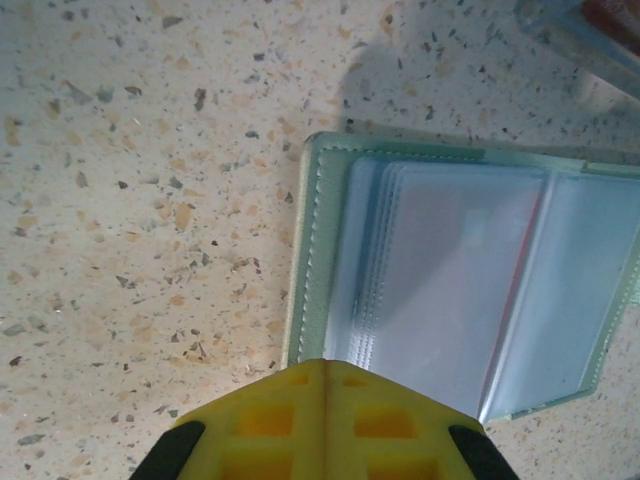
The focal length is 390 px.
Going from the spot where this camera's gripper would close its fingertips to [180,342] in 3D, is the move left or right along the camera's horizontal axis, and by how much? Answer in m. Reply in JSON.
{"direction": "left", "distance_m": 0.035}

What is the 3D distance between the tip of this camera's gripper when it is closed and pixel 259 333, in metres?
0.02

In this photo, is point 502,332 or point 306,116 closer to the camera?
point 306,116

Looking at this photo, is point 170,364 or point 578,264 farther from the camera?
point 578,264

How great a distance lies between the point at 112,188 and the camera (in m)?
0.08

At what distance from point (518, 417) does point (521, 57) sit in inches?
5.33

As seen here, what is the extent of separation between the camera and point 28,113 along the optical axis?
67mm

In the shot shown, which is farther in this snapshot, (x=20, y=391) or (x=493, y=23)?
(x=493, y=23)

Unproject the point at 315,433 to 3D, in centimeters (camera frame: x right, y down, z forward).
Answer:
(-0.1, 3.1, 6.2)

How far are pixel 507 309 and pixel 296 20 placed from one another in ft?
0.35

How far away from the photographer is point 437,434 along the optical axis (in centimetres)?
6.1

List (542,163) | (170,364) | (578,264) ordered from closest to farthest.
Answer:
(170,364), (542,163), (578,264)

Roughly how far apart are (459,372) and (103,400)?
0.10 metres

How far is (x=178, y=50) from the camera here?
0.07 metres

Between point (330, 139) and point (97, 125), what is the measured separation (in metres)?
0.05

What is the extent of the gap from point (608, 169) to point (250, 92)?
124mm

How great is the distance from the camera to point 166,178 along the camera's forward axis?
8.0 cm

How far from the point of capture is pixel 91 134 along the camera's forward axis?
7.2cm

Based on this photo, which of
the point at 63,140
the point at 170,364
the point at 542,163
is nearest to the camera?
the point at 63,140

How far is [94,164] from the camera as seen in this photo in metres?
0.07

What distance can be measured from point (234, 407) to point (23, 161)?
0.06m

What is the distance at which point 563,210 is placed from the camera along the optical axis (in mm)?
127

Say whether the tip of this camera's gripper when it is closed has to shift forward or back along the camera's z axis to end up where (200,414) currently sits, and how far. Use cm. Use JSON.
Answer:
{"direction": "back", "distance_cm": 2.5}

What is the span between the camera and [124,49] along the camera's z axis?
0.231 feet

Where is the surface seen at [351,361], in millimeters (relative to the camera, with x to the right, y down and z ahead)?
(8, 32, 103)

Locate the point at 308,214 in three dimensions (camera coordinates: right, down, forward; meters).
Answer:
(-0.003, -0.006, 0.087)

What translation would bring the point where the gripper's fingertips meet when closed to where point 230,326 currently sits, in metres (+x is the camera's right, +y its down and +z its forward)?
(-0.024, -0.013, 0.004)
